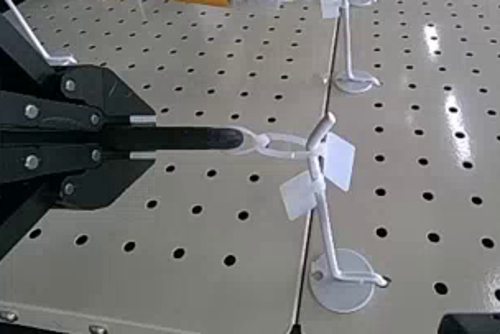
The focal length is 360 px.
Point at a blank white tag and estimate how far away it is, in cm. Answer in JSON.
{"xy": [298, 188], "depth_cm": 13.5}
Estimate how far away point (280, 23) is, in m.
0.395
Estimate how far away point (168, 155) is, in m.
0.250
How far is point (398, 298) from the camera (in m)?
0.177
